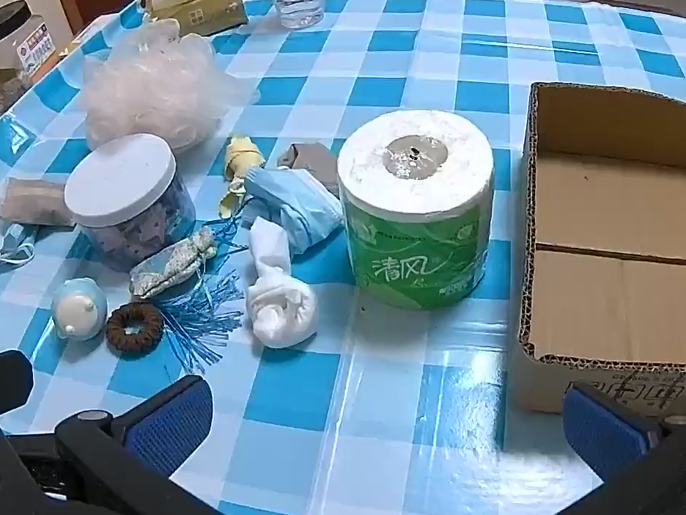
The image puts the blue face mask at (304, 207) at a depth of 402 millimeters.
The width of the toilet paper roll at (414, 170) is 89 millimeters.
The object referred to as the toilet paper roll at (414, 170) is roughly 132 millimeters long.
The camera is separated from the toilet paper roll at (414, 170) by 321 millimeters.
